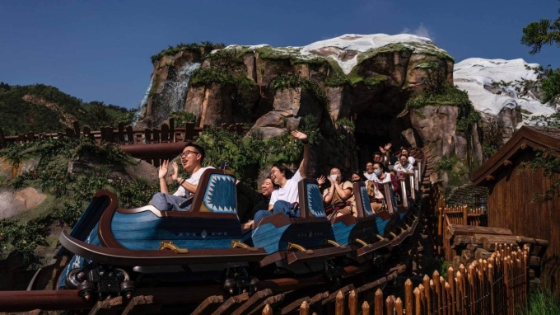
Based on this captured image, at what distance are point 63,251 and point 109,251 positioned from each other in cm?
108

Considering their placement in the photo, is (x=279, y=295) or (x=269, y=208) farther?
(x=269, y=208)

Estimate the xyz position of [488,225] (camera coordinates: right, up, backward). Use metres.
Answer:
(4.35, -1.42, -10.92)

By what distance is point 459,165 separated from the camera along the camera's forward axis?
2308 centimetres

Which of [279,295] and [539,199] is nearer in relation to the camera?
[279,295]

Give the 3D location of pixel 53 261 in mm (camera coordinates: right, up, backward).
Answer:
(-3094, -1420, -7141)

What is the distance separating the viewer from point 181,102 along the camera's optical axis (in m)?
22.6

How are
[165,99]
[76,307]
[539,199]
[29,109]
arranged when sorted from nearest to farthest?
1. [76,307]
2. [539,199]
3. [165,99]
4. [29,109]

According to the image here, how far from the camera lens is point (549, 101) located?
4.88 metres

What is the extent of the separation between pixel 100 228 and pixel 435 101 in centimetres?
2180

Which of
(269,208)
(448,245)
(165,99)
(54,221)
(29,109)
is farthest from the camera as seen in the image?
(29,109)

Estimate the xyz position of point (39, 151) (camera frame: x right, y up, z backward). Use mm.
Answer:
(-4151, 106, -9023)

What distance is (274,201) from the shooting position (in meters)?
5.99

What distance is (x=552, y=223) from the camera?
29.5 ft

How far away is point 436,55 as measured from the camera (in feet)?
82.6

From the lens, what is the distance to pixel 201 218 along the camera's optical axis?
4.41m

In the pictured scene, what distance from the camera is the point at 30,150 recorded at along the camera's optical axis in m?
9.01

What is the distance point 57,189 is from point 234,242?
4639 millimetres

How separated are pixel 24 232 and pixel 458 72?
143 ft

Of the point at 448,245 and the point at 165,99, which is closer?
the point at 448,245

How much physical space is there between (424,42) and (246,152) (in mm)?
18193

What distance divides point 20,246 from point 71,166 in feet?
6.77

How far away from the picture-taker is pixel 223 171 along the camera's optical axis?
4.73m
